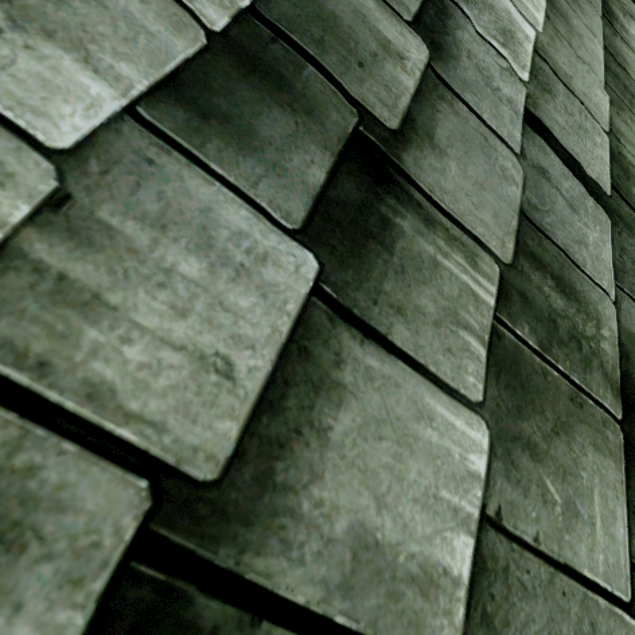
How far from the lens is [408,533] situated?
3.54 feet

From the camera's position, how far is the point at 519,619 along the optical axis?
120 centimetres

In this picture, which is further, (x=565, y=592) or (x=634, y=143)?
(x=634, y=143)

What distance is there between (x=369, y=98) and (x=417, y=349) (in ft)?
3.20

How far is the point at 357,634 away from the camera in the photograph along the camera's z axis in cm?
92

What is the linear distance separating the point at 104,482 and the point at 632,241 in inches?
123

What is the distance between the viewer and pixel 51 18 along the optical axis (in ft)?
3.30

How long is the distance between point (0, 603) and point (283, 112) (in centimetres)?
135

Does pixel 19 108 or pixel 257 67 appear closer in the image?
pixel 19 108

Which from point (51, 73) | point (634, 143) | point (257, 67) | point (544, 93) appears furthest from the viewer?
point (634, 143)

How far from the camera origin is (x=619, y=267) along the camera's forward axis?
2487mm

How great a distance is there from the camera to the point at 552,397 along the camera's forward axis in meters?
1.66

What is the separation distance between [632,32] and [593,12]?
1.15 metres

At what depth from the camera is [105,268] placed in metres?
0.88

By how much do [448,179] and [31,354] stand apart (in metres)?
1.58

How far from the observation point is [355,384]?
1.15 m

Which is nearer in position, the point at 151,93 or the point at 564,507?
the point at 151,93

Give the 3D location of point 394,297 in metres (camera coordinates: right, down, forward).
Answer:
(0.24, -0.06, 1.35)

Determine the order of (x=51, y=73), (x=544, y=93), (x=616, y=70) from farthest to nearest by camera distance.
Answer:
(x=616, y=70)
(x=544, y=93)
(x=51, y=73)

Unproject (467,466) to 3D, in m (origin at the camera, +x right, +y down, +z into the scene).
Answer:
(0.44, 0.44, 1.27)

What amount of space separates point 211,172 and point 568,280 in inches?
67.6

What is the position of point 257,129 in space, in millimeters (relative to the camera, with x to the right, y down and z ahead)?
(-178, -546, 1266)

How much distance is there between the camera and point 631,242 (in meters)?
2.70
